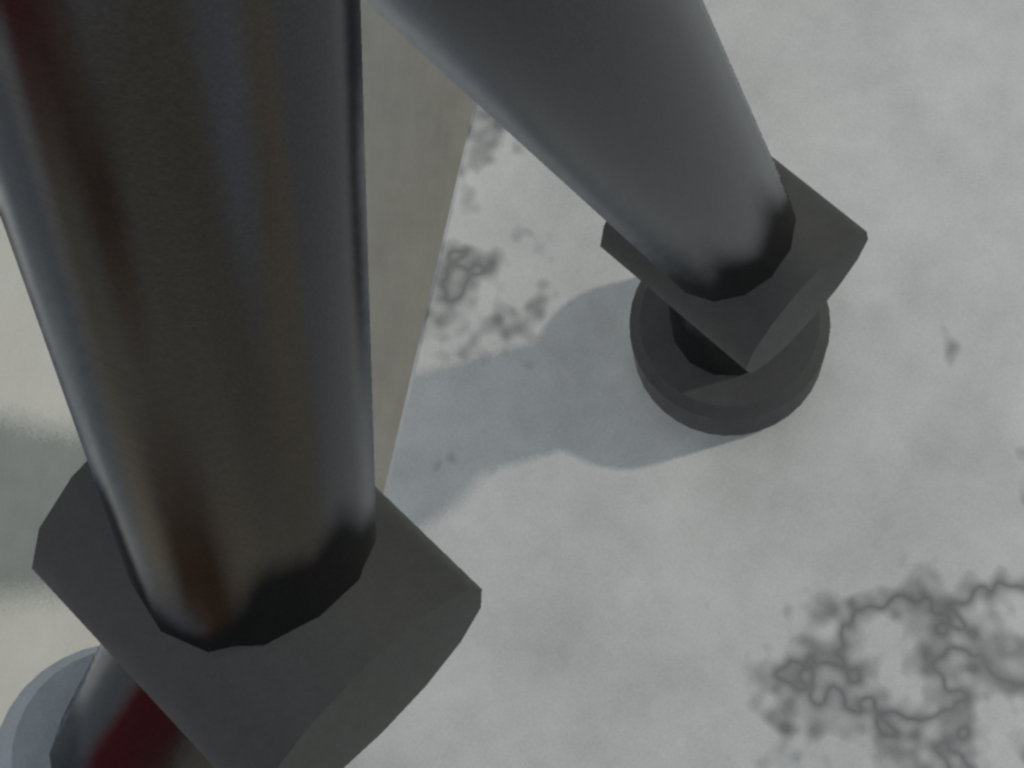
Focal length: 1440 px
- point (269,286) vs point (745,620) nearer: point (269,286)
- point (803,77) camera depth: 58.4 cm
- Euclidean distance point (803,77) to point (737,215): 27.1 cm
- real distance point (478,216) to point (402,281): 31.8 cm
